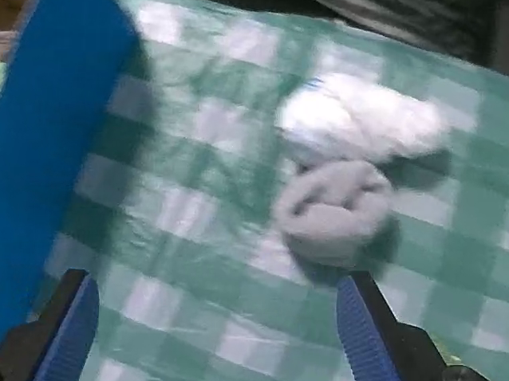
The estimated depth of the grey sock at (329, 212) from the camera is 24.3 cm.
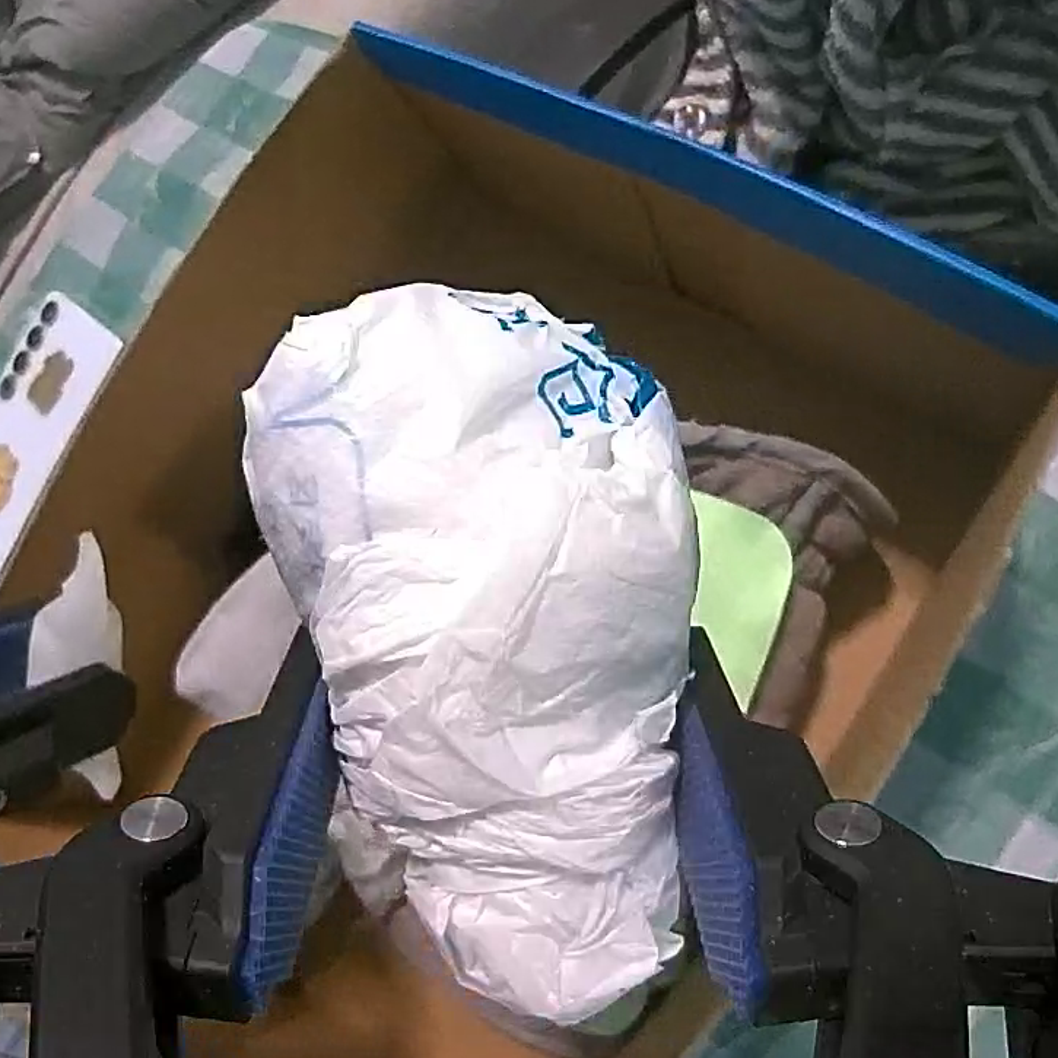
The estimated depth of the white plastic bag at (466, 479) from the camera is 10.8 cm.
